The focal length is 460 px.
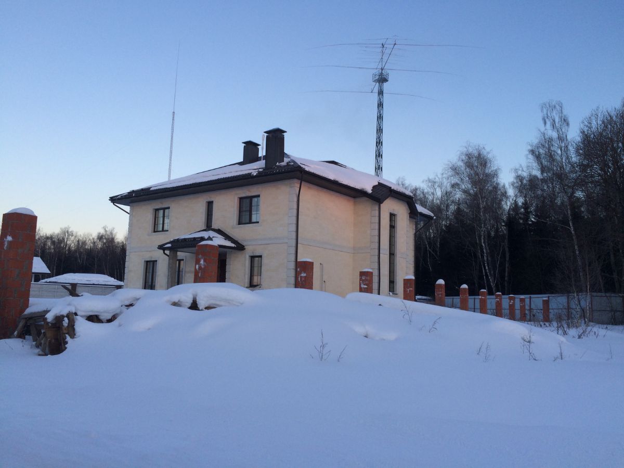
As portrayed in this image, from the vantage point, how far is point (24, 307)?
745 cm

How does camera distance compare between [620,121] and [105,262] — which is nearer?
[620,121]

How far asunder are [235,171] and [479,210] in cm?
2086

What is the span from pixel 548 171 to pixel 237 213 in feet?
63.9

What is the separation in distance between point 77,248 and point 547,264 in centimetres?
5806

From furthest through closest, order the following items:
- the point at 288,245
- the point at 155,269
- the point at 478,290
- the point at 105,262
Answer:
the point at 105,262 > the point at 478,290 > the point at 155,269 > the point at 288,245

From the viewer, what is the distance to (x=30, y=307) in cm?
755

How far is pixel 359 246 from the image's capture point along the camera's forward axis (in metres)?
18.5

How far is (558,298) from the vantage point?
24.1 meters

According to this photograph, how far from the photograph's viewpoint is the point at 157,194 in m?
19.3

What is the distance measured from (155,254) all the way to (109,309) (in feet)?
43.1

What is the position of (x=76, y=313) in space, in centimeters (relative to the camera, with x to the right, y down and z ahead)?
(-346, 117, 672)

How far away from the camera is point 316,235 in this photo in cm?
1677

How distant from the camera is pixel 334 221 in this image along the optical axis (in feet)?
58.4

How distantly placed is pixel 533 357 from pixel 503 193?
3115 cm

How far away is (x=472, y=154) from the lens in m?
31.4

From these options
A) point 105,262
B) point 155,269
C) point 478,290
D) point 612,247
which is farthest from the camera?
point 105,262

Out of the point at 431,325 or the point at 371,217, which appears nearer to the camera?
the point at 431,325

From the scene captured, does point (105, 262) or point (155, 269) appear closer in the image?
point (155, 269)

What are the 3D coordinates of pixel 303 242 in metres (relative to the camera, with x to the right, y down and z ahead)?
(-0.29, 0.30, 16.16)

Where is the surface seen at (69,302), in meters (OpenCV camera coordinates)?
(-3.61, 1.02, 6.81)

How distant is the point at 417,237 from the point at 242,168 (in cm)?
2279

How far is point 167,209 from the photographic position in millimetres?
19891
